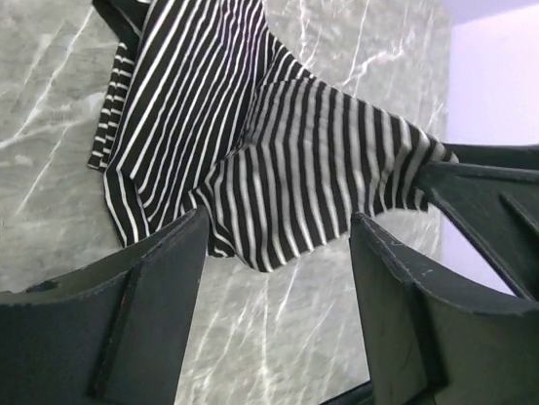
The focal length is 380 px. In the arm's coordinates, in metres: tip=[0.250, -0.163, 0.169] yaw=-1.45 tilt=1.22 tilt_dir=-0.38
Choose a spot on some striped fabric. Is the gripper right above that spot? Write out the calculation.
Striped fabric: pixel (217, 122)
Going straight down, the gripper lands at: (90, 211)
Gap right in the image ≈ 0.086 m
Gap up in the image ≈ 0.071 m
Image right, in the arm's axes = (cos(yaw), sin(yaw)) = (cos(-1.45), sin(-1.45)) = (0.121, -0.993)
Image up, in the arm's axes = (-sin(yaw), cos(yaw)) = (0.993, 0.121)
Move = gap right × image right + gap up × image up = 0.086 × (0.121, -0.993) + 0.071 × (0.993, 0.121) = (0.081, -0.077) m
New position = tip + move = (0.250, -0.163) + (0.081, -0.077) = (0.331, -0.240) m
Length of the move = √(0.081² + (-0.077)²) = 0.112 m
Lined up (within 0.02 m)? 0.112 ≥ 0.02, so no
